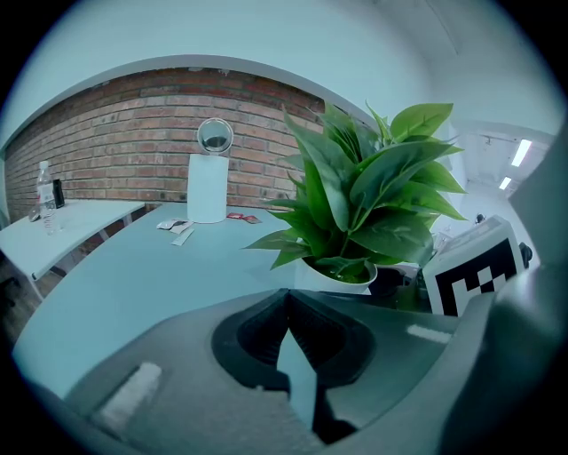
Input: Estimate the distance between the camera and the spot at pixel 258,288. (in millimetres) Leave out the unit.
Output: 205
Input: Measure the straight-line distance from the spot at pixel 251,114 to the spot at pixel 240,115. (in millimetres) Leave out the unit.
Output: 50
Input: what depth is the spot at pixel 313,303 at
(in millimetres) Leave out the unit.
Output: 80
